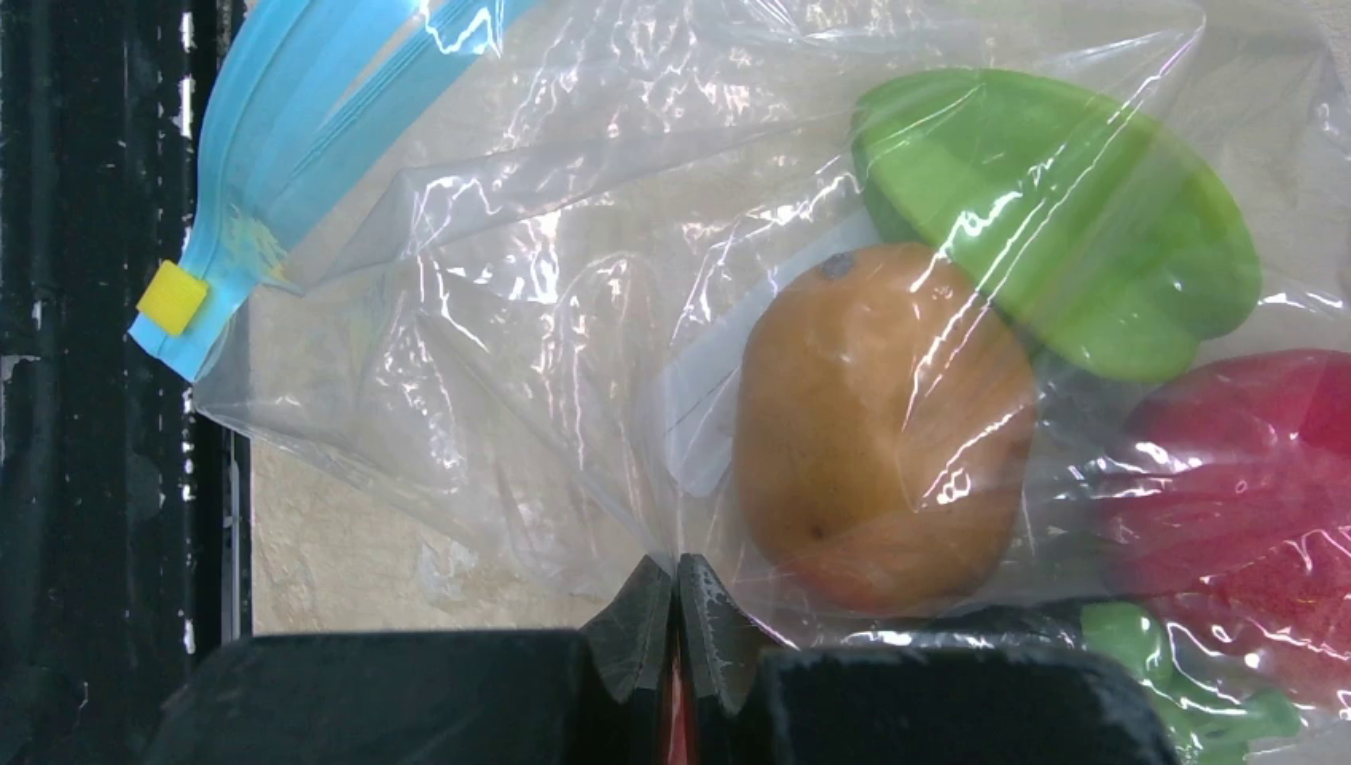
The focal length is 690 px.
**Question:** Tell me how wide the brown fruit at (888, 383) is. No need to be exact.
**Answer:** 6 cm

